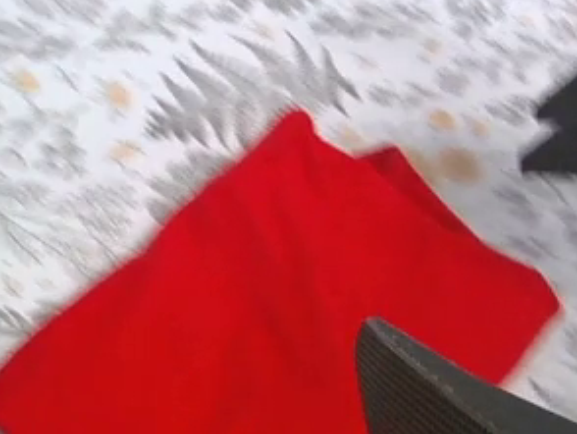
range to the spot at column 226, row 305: 40.1 cm
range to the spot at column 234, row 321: 39.8 cm
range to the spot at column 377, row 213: 46.5 cm
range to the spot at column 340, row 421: 38.3 cm
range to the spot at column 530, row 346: 45.5 cm
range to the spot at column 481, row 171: 54.0 cm
